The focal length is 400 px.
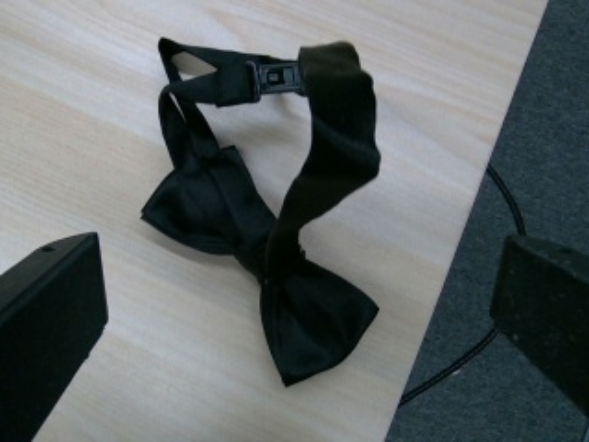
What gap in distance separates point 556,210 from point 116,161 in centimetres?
99.6

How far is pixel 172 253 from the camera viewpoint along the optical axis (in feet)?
0.556

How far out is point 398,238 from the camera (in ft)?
0.582

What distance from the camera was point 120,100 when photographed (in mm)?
178

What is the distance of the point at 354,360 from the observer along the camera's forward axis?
0.168 meters

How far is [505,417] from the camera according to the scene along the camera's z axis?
0.860 meters

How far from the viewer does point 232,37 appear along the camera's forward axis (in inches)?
7.33

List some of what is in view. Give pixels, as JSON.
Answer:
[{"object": "bow tie", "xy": [260, 221]}]

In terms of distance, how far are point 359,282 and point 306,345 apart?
3.6 cm

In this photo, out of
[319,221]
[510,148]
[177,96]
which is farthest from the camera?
[510,148]

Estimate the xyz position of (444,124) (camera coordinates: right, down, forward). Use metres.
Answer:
(0.068, -0.044, 0.187)

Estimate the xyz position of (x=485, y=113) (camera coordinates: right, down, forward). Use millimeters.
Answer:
(87, -49, 189)

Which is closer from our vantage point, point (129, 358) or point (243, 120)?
point (129, 358)

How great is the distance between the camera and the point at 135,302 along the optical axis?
16.5 cm

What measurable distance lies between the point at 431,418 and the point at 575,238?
50.0cm

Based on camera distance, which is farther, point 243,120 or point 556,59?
point 556,59

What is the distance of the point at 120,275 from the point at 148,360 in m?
0.037

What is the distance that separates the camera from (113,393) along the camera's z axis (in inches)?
6.25
